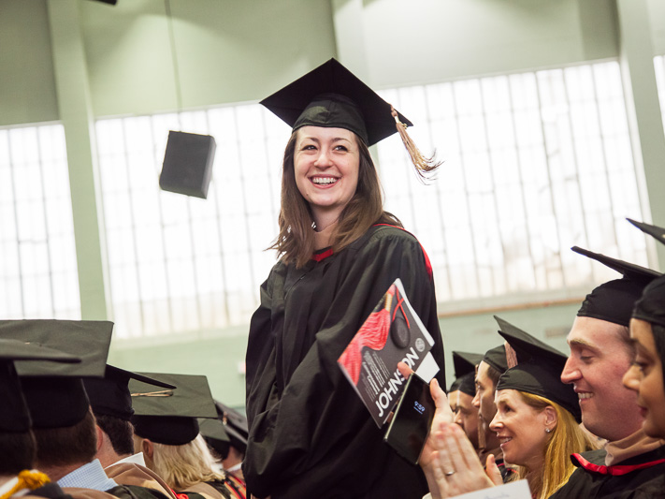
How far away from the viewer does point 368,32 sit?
1109 centimetres

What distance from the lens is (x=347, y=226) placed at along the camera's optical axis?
2672mm

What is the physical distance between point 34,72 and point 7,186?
1.62 meters

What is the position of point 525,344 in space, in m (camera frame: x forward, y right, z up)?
(3.35, 0.83, -0.41)

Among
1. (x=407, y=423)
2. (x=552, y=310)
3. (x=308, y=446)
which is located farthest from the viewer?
(x=552, y=310)

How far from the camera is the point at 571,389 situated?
10.5 feet

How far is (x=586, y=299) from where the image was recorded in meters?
2.55

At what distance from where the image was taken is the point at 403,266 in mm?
2460

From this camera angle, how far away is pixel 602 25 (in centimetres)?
1099

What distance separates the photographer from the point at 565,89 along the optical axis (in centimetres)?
1090

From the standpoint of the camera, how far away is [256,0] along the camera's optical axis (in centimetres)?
1113

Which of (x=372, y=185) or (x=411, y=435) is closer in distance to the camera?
(x=411, y=435)

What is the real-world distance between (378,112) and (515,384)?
1296 millimetres

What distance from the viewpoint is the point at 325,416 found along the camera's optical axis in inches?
89.7

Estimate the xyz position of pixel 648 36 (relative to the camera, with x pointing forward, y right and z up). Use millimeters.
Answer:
(10586, 4291, 2881)

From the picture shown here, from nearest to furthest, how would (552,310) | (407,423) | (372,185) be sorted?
1. (407,423)
2. (372,185)
3. (552,310)

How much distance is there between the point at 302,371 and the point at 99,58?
958 cm

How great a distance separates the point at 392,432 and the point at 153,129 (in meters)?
9.82

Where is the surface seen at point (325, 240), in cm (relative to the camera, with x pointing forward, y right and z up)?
(273, -3, 3)

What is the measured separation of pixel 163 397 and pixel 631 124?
8.58 metres

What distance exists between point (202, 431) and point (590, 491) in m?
3.84

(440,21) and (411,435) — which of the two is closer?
(411,435)
